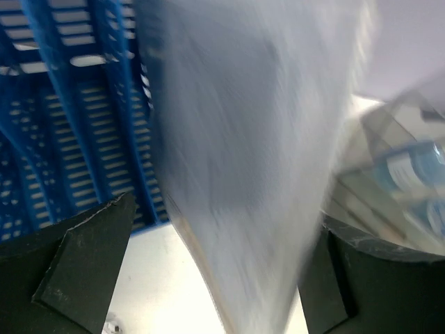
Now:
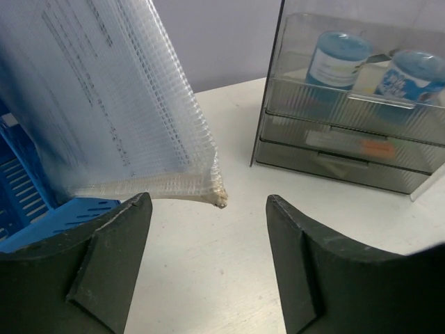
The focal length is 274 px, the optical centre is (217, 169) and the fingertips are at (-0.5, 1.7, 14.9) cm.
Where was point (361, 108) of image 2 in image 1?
[395, 206]
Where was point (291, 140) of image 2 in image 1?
[334, 196]
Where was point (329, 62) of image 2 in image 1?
[408, 171]
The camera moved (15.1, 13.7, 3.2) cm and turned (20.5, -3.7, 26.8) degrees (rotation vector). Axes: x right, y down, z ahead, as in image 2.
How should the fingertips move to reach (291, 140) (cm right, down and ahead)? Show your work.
In image 1: (334, 196)
Lens distortion: small
Corrected for the turn = (334, 196) rotated by (-20.5, 3.7, -26.8) degrees = (387, 233)
Parallax in x = 387 − 291 = 96 px
Pixels from centre = 387 − 217 = 170 px
Depth = (focal length × move right − pixels from centre × move ahead) ÷ parallax = (274 × 15.1 − 170 × 3.2) ÷ 96 = (4137.4 − 544) ÷ 96 = 3593.4 ÷ 96 = 37.4 cm
Right of the camera = (x − centre x) × depth ÷ focal length = (291 − 217) × 37.4 ÷ 274 = 10.1 cm
Down from the camera = (y − centre y) × depth ÷ focal length = (140 − 169) × 37.4 ÷ 274 = -4.0 cm
Offset = (right, down, depth) − fingertips = (10.1, -4.0, 37.4) − (-0.5, 1.7, 14.9) = (10.6, -5.7, 22.5) cm
Is that point where the fingertips would close? no
